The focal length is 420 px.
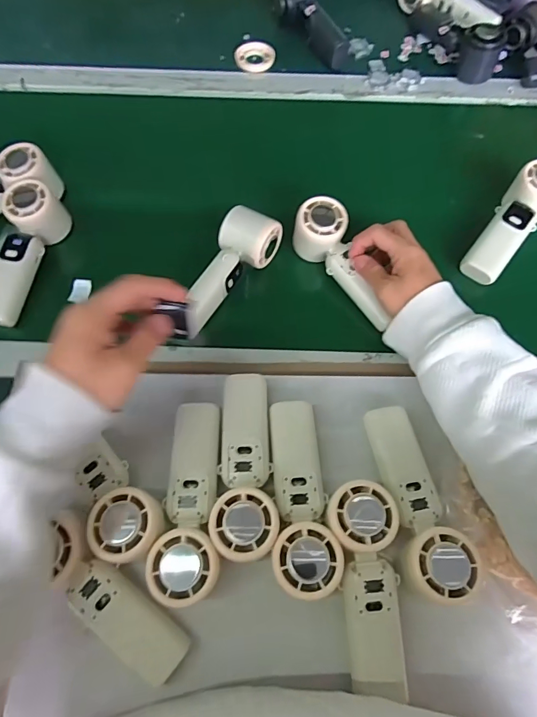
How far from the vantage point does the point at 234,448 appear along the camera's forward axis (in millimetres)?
380

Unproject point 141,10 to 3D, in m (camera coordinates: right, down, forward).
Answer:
(-0.201, -0.552, 0.664)

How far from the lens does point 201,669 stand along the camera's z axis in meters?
0.340

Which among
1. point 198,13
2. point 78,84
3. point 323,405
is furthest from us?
point 198,13

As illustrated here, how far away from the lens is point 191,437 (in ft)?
1.279

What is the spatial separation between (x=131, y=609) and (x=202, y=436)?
14.8 centimetres

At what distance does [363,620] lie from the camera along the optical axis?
32.7 cm

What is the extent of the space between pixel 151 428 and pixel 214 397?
0.217ft

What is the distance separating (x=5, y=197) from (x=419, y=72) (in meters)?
0.590

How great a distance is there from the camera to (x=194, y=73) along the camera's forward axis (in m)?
0.620

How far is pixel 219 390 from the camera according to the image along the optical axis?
0.410 meters

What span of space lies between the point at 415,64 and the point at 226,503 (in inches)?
27.15

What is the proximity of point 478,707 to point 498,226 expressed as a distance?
473mm

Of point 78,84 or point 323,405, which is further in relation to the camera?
point 78,84

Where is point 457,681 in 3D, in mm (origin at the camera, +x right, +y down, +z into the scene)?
(156, 267, 345)

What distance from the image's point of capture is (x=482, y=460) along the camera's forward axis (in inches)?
13.75

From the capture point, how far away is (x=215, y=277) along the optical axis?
1.462ft

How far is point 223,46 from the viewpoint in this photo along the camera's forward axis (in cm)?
64.6

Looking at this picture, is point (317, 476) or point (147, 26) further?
point (147, 26)

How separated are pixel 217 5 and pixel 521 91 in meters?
0.487

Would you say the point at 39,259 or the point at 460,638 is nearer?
the point at 460,638

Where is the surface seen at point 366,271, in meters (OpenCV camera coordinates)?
(0.105, -0.093, 0.446)

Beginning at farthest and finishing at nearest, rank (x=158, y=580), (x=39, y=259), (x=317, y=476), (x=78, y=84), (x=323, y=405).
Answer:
(x=78, y=84)
(x=39, y=259)
(x=323, y=405)
(x=317, y=476)
(x=158, y=580)
